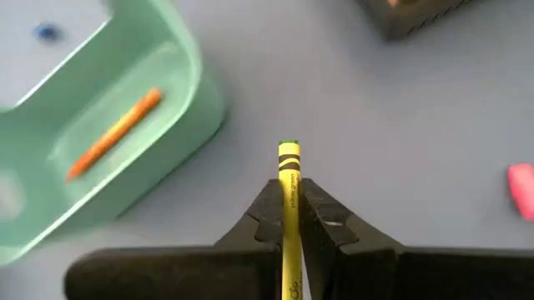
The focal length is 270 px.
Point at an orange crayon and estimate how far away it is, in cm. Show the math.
Pixel: (113, 132)
Endpoints: (66, 179), (160, 90)
Size in the image = √((160 − 66)² + (179 − 90)²) = 129 px
Physical size ≈ 9.6 cm
Depth = focal length × physical size / size in the image = 270 × 9.6 / 129 = 20.1 cm
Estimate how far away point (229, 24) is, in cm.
19.4
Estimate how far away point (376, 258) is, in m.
0.04
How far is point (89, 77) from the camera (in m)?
0.19
